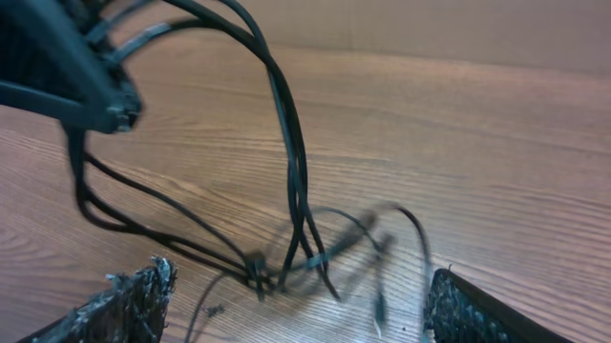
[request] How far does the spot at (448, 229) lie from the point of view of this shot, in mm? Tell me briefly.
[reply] Seen from the camera, the spot at (448, 229) lies at a depth of 376 mm.
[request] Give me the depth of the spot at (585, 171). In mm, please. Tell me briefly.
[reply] The camera is separated from the spot at (585, 171) by 393 mm.
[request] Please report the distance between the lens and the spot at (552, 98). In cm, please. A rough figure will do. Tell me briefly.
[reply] The spot at (552, 98) has a depth from the camera of 47 cm.
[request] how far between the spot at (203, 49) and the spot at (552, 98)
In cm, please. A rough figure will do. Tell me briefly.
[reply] Measured in 3D, the distance from the spot at (203, 49) to the spot at (552, 98) is 68 cm.
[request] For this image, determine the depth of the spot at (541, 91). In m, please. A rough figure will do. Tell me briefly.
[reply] The camera sees the spot at (541, 91) at a depth of 0.48 m.
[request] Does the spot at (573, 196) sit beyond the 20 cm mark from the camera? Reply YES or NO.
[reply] YES
